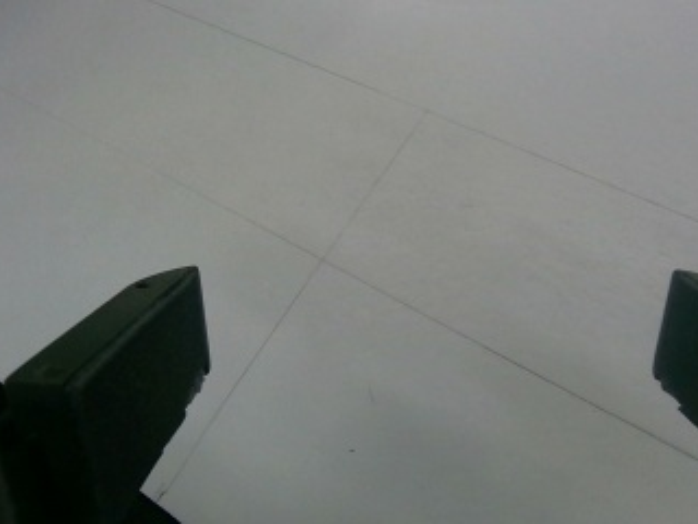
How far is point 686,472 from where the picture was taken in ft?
0.509

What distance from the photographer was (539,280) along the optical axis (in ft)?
0.623

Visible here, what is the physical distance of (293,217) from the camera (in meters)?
0.218

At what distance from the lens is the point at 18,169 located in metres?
0.250

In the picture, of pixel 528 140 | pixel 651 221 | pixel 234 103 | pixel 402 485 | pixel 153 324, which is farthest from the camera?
pixel 234 103

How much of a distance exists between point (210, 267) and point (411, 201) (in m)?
0.093

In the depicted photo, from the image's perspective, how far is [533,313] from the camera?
0.606ft

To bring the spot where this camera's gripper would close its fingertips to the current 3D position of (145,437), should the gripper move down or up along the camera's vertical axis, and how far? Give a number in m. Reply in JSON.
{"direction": "down", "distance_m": 0.020}

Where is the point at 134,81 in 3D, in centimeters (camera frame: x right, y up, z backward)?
(-11.6, 9.8, -26.6)

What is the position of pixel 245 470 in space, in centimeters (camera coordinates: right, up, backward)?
(-3.8, -7.6, -17.7)

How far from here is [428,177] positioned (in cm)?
21.7

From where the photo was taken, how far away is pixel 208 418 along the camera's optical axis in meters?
0.186

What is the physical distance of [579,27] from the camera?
0.243m

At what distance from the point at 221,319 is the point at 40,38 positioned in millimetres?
219

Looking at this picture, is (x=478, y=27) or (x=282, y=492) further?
(x=478, y=27)

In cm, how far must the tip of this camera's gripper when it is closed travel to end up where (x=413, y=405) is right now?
8.2

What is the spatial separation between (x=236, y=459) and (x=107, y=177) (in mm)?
151

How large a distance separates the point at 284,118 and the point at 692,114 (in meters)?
0.198

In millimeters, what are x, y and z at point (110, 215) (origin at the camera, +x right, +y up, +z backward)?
(-112, 22, -231)

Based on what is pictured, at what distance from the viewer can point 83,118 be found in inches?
10.20

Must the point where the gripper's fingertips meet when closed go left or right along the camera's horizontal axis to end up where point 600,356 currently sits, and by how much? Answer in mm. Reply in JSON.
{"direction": "right", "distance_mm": 79}

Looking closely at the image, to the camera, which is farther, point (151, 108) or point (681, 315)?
point (151, 108)

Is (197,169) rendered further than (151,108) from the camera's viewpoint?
No

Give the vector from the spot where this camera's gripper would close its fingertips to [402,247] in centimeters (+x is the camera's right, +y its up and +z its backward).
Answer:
(0.6, 1.3, -9.3)

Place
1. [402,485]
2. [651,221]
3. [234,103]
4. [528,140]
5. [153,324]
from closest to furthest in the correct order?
[153,324], [402,485], [651,221], [528,140], [234,103]

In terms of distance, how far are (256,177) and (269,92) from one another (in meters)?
0.053

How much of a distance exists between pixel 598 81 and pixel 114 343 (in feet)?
0.805
